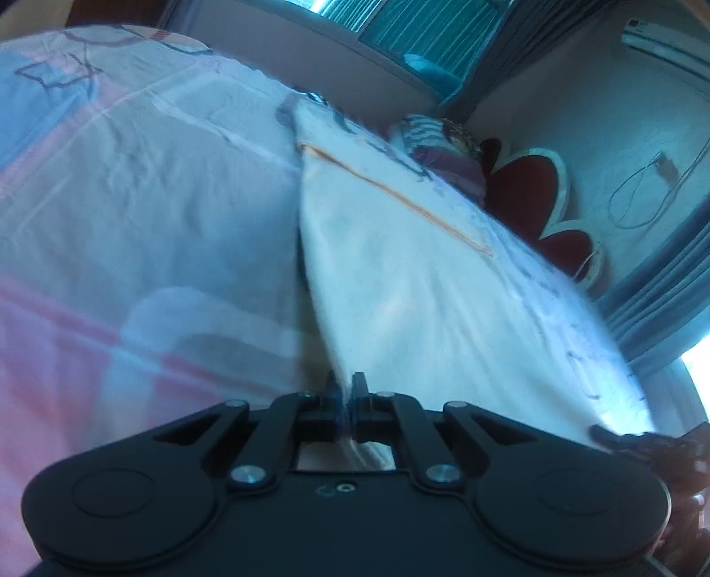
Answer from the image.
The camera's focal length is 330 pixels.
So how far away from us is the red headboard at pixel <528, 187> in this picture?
I'd say 155.1 cm.
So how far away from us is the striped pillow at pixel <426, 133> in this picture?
I'd say 159.0 cm.
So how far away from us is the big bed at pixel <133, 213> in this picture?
I'd say 16.9 cm.
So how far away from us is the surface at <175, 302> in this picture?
I'd say 15.6 cm.
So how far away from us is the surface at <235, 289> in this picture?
I'd say 18.6 cm.
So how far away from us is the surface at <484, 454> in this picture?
I'd say 6.7 cm.
